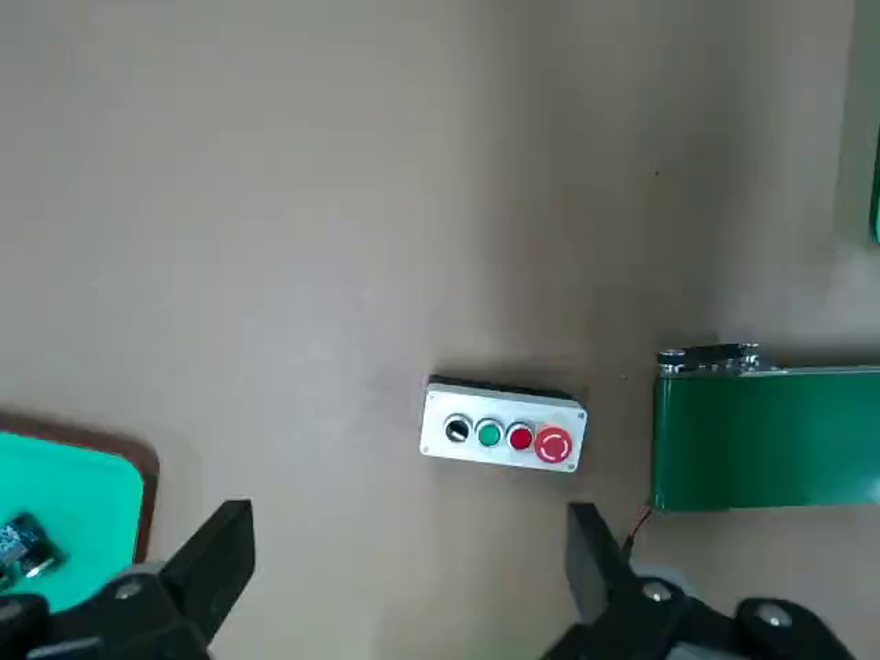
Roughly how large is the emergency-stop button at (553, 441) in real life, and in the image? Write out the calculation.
Physical span ≈ 3.7 cm
Endpoints: (553, 426), (553, 462)
Apparent span = 462 − 426 = 36 px
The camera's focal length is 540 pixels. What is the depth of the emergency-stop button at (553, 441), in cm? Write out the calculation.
Distance from the camera = focal length × physical span ÷ apparent span = 540 × 3.7 ÷ 36 = 55.5 cm
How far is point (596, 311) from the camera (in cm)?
61.0
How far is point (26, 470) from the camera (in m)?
0.617
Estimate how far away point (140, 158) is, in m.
0.569
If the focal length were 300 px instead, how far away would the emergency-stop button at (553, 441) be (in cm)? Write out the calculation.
Distance from the camera = focal length × physical span ÷ apparent span = 300 × 3.7 ÷ 36 = 30.8 cm
